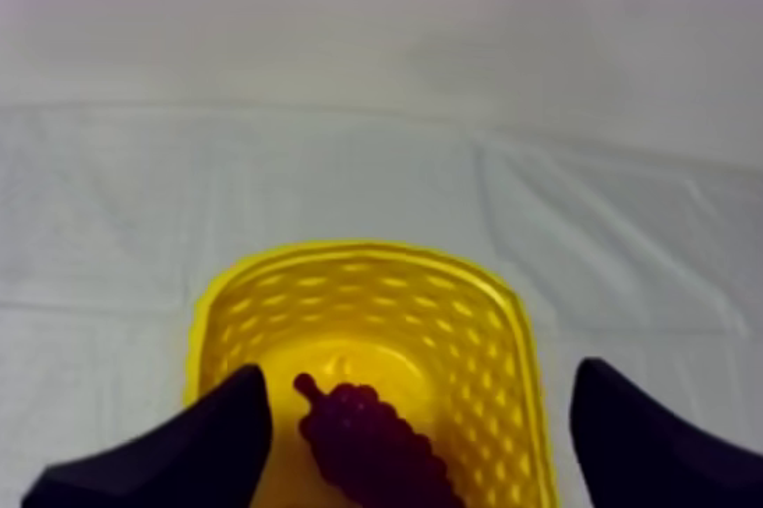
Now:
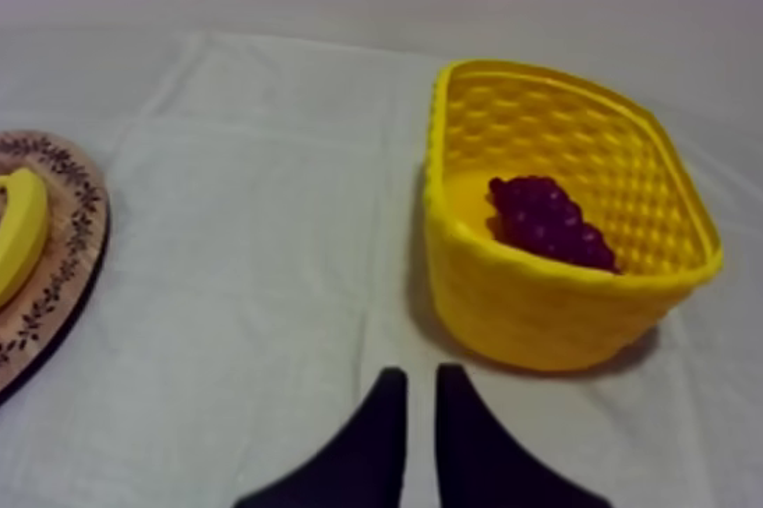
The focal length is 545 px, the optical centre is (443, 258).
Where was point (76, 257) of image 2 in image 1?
out of view
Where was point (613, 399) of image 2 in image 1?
out of view
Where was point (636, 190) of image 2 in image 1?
[488, 390]
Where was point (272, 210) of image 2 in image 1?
[70, 432]
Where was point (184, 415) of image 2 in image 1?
out of view
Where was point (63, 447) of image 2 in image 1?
out of view
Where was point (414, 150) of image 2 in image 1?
hidden
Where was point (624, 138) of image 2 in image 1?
[478, 311]
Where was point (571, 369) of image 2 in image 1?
out of view
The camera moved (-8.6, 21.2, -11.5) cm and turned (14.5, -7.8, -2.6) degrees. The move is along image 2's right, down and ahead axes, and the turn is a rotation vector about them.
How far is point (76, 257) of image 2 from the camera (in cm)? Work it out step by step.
Same point in image 1: out of view, so can't triangulate
Estimated depth ≈ 31.2 cm
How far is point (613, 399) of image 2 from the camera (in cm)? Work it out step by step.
Same point in image 1: out of view, so can't triangulate
Estimated depth ≈ 32.9 cm
